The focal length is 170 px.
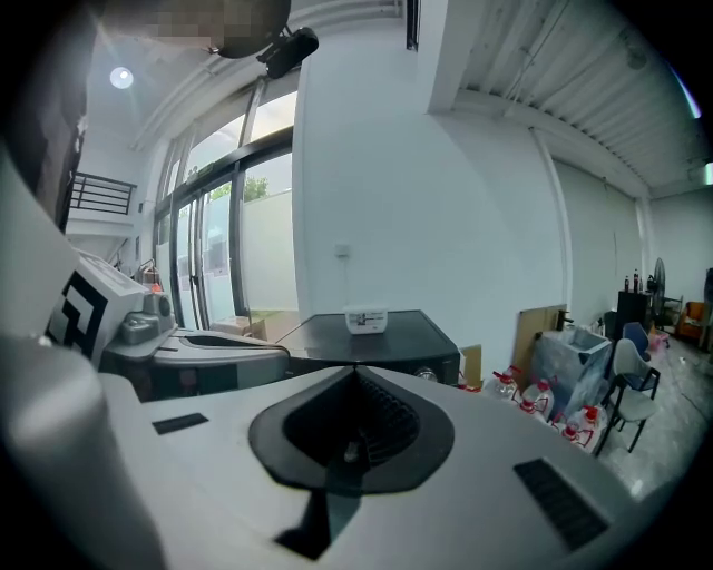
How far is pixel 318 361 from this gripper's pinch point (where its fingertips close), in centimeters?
37.2

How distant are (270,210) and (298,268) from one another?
0.923 meters

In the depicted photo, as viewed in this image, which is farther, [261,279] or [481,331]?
[261,279]

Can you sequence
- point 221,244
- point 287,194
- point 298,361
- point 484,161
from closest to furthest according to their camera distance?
point 298,361
point 484,161
point 287,194
point 221,244

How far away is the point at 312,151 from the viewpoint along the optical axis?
115.6 centimetres

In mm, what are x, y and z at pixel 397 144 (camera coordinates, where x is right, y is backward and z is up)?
(313, -1043, 1077)

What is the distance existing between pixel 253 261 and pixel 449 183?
2.007 m

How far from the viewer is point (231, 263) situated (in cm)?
172.2

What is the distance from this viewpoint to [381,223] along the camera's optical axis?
112.6 cm

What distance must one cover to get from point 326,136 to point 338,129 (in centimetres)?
11.0

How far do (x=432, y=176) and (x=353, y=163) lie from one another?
23.43 inches

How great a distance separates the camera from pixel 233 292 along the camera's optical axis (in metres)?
1.752

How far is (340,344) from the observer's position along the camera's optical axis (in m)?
0.527

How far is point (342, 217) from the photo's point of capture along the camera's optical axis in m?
1.168

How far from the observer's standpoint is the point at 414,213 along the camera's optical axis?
1.079 metres

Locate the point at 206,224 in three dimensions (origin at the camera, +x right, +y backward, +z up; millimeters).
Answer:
(-2083, -1809, 848)

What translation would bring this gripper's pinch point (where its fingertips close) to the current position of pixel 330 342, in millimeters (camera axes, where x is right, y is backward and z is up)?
(-81, -443, -142)

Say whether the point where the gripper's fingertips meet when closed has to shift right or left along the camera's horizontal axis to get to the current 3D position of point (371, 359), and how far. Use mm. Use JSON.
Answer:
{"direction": "right", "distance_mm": 47}

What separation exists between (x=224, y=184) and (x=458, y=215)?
8.893ft

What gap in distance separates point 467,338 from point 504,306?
0.377 m

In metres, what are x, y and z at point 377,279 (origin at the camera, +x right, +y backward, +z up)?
(0.147, -1.168, 0.035)

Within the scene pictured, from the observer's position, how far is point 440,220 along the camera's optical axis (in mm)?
1052

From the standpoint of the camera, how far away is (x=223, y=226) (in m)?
1.750

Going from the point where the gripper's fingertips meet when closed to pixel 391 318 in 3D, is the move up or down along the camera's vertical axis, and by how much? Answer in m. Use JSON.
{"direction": "down", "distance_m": 0.107}

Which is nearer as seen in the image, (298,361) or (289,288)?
(298,361)

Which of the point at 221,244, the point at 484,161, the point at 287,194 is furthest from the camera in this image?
the point at 221,244

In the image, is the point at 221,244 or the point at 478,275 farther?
the point at 221,244
